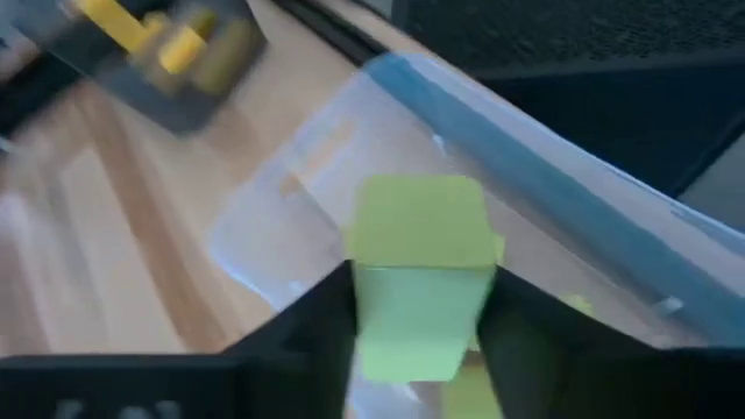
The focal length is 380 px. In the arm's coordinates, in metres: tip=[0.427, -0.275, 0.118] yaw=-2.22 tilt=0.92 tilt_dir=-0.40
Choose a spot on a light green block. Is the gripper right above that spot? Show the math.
Light green block: pixel (420, 276)
Going straight down, the gripper lands at: (412, 276)
Error right in the picture: about 0.006 m
Error up in the picture: about -0.010 m
Picture right, in the arm's axes = (cos(yaw), sin(yaw)) = (cos(-2.22), sin(-2.22)) = (-0.605, -0.797)
Picture up, in the arm's axes = (-sin(yaw), cos(yaw)) = (0.797, -0.605)
Move = error right * picture right + error up * picture up = 0.006 * (-0.605, -0.797) + (-0.010) * (0.797, -0.605) = (-0.012, 0.001) m
Target = tip + move = (0.427, -0.275) + (-0.012, 0.001) = (0.415, -0.274) m
Distance to move = sqrt((-0.012)^2 + 0.001^2) = 0.012 m
Lined up (within 0.02 m)? 0.012 < 0.02, so yes
